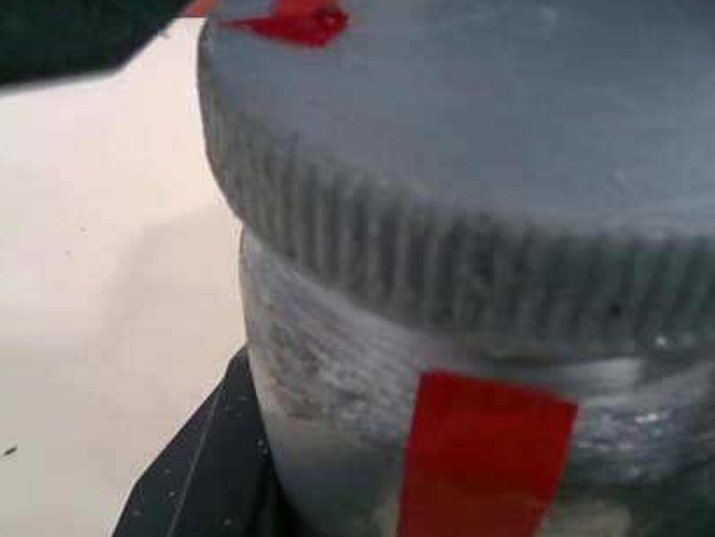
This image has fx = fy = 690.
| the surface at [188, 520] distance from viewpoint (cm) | 6 |
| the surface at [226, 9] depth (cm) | 6 |
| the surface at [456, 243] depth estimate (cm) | 5 |
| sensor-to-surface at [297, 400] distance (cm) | 6 |
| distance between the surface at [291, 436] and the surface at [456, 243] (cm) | 2 |
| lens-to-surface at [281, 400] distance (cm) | 6 |
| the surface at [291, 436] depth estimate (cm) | 6 |
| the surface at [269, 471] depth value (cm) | 6 |
